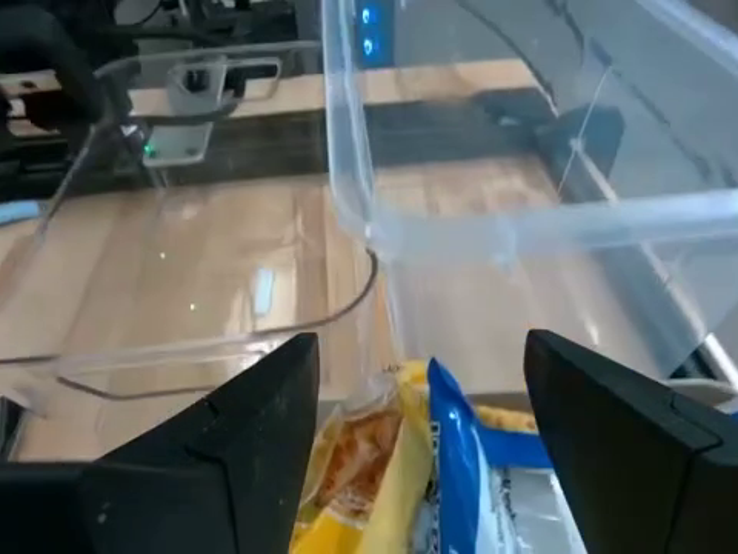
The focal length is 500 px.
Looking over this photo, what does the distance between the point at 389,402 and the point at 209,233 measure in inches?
10.60

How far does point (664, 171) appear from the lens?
0.260m

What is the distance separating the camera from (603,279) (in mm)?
321

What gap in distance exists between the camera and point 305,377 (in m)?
0.091

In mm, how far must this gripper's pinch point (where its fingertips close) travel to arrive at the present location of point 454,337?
194

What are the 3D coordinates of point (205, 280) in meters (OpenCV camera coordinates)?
(-0.110, 0.002, 0.341)

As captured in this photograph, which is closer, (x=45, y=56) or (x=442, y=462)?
(x=442, y=462)

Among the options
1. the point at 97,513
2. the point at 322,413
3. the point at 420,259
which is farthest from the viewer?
the point at 322,413

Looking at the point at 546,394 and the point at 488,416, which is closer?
the point at 546,394

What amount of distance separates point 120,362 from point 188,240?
0.203m

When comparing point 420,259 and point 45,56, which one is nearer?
point 420,259

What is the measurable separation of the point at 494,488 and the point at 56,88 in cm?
26.0

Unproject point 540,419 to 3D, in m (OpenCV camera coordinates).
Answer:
(0.034, 0.028, 0.097)

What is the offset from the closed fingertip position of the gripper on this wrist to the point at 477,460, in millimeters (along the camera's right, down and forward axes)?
(12, 27, 11)

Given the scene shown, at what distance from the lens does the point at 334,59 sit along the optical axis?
0.227 m

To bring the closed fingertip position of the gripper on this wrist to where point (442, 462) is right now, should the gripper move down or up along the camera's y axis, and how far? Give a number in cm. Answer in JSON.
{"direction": "down", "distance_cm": 2.9}

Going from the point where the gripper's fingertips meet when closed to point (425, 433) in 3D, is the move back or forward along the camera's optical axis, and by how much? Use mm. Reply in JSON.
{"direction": "forward", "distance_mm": 26}

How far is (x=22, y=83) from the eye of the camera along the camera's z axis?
0.779 feet

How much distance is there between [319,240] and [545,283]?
15.9cm

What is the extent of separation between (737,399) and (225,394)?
0.531 ft

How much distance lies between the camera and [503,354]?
0.287 meters

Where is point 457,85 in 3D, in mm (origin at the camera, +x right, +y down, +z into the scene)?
(86, -186, 479)

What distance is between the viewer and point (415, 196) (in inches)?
15.37

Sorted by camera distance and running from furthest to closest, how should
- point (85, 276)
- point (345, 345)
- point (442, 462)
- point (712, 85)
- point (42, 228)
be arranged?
point (42, 228) → point (85, 276) → point (345, 345) → point (712, 85) → point (442, 462)

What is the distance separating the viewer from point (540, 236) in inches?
5.58

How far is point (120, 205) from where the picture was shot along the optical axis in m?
0.405

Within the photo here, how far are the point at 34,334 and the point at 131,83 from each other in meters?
0.196
